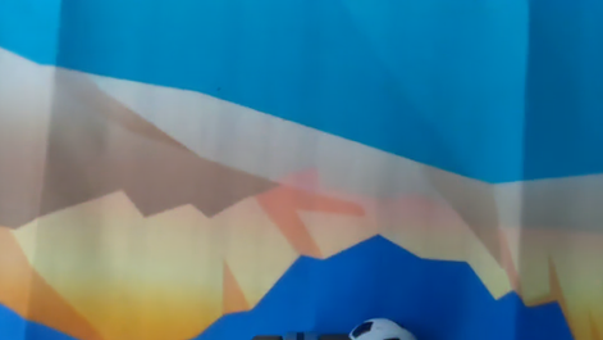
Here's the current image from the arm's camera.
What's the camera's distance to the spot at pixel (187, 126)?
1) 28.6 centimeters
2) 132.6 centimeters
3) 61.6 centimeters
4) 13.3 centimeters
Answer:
1) 28.6 centimeters
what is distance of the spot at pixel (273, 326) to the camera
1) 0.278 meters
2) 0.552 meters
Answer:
1) 0.278 meters
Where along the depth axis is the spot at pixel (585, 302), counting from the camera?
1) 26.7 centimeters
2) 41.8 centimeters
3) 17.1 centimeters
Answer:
1) 26.7 centimeters
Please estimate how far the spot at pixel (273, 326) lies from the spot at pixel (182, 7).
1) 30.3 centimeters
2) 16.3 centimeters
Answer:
2) 16.3 centimeters
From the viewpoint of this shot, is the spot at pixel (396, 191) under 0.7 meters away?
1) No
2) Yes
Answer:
2) Yes
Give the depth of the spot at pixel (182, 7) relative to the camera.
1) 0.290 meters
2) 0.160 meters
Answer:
1) 0.290 meters
